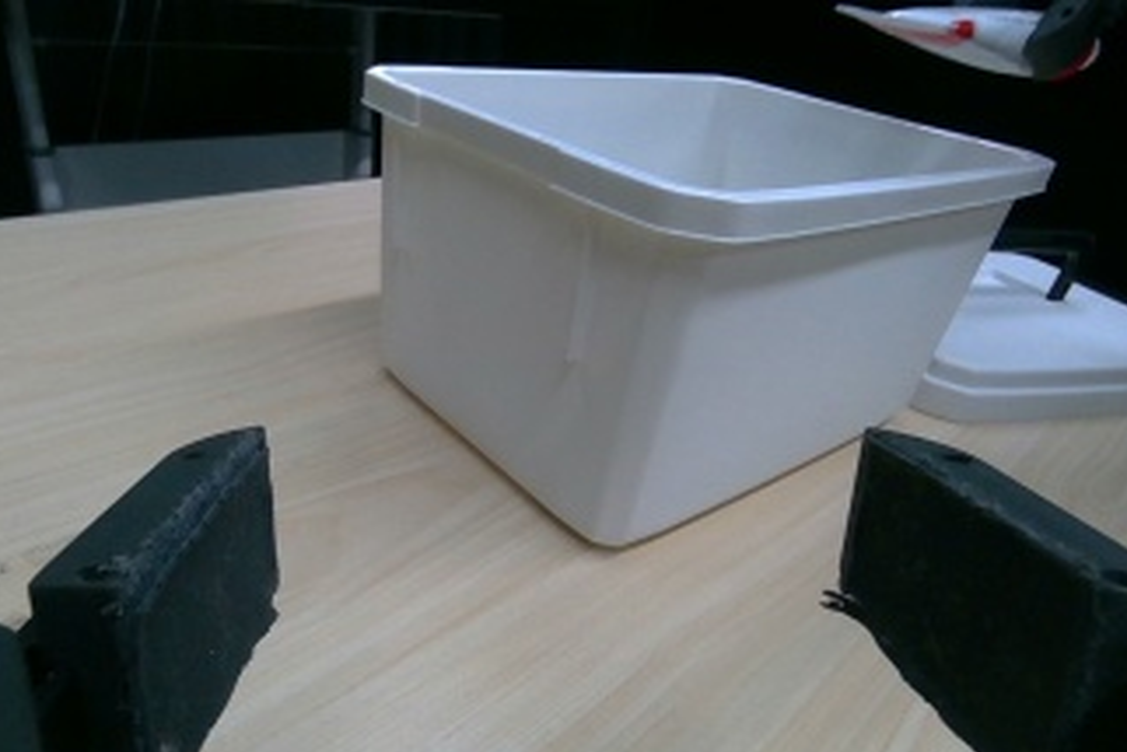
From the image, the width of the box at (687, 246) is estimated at 25 cm.
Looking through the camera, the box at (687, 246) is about 21 cm away.
